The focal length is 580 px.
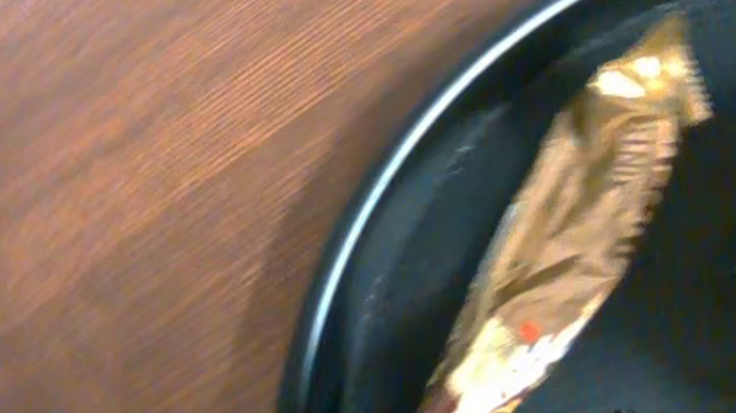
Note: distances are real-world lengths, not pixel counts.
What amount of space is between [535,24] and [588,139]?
4.3cm

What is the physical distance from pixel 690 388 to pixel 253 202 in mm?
158

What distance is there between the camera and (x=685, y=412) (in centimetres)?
17.1

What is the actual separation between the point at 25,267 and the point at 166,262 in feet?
0.207

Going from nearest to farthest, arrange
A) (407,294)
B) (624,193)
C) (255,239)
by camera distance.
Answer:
(624,193)
(407,294)
(255,239)

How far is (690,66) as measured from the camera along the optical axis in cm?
19.9

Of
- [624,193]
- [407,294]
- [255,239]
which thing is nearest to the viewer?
[624,193]

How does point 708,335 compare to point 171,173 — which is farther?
point 171,173

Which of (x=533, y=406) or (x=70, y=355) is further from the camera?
(x=70, y=355)

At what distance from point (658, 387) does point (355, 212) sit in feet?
0.350

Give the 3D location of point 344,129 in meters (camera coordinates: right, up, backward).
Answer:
(-0.009, 0.029, -0.222)

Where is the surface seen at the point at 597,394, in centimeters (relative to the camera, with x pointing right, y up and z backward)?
(7.1, -5.8, -17.6)

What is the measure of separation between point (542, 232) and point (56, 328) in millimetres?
184

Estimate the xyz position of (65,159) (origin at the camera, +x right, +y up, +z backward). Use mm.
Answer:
(-128, 20, -240)

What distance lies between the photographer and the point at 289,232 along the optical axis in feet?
0.699

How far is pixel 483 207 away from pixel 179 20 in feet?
0.504

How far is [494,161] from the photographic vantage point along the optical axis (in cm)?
20.1

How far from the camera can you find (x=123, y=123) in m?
0.240

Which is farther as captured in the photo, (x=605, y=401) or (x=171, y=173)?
(x=171, y=173)

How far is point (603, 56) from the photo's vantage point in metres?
0.205

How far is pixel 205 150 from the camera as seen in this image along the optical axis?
229mm

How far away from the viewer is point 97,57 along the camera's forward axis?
0.828 ft

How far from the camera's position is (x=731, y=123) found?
0.631 feet
